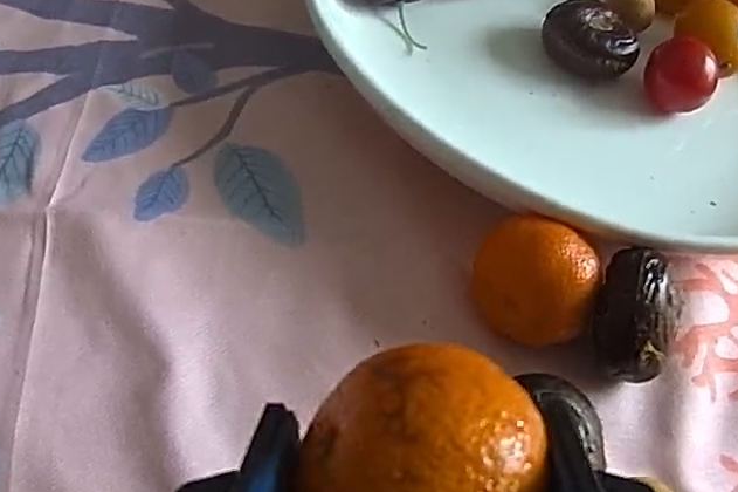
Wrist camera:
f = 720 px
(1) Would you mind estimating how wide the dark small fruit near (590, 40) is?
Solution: roughly 0.039m
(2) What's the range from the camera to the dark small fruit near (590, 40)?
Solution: roughly 0.275m
